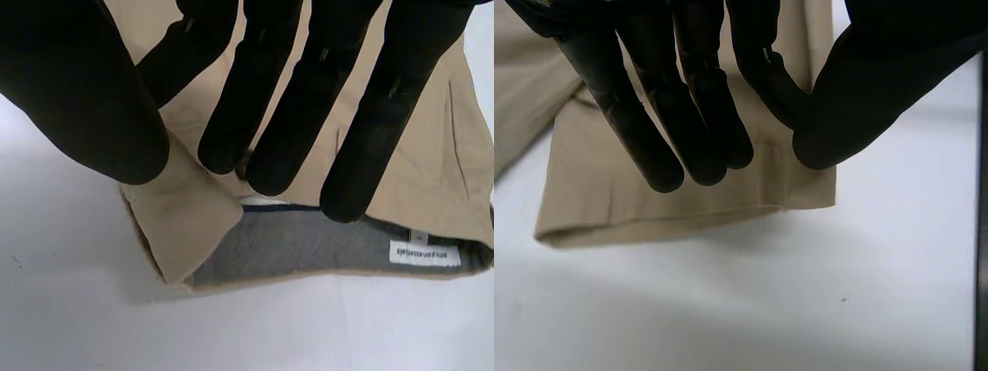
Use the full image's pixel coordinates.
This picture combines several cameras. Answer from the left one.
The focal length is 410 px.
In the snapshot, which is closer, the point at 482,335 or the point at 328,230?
the point at 328,230

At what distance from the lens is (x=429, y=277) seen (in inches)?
12.77

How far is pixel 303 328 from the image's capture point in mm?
252

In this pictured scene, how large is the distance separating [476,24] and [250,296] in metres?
0.44

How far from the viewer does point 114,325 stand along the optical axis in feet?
0.63

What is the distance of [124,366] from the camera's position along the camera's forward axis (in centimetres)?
19.1

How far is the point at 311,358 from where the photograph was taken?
0.822 feet

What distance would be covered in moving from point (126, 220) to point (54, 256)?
0.04 metres

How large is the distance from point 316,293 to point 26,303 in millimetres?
169

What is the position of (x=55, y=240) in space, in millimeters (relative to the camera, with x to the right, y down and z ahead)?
(-91, 26, 186)

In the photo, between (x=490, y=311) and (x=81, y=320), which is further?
(x=490, y=311)

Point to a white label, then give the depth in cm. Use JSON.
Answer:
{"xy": [424, 256], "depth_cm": 32.0}

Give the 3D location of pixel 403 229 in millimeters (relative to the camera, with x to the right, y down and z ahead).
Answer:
(117, 33, 315)

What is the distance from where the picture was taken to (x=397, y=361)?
290mm

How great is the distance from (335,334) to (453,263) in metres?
0.14

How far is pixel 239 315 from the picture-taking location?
23.0cm

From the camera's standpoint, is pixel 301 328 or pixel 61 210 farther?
pixel 301 328

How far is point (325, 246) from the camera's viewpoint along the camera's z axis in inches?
10.71
